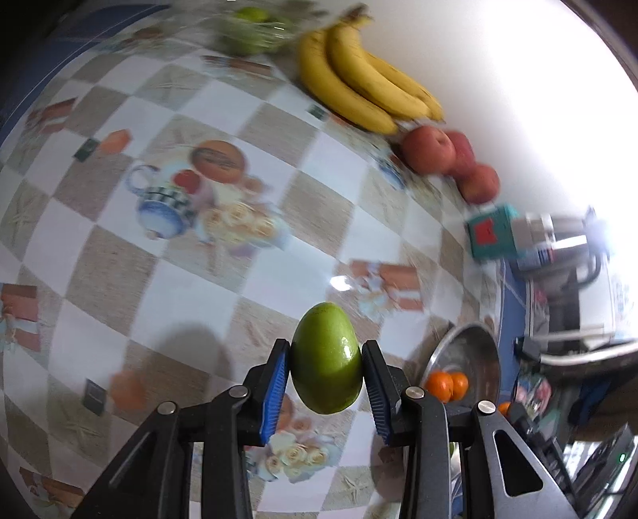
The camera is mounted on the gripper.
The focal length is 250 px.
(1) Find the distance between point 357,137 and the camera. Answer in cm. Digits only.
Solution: 24.8
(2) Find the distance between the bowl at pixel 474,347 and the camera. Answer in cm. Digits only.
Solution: 29.4
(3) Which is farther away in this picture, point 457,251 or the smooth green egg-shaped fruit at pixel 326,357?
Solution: point 457,251
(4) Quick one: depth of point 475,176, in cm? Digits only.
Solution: 31.6
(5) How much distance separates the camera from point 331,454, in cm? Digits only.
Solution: 18.2
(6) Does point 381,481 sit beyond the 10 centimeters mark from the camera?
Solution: yes
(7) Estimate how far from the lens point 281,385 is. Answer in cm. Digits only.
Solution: 9.1
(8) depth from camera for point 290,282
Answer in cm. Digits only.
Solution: 18.9
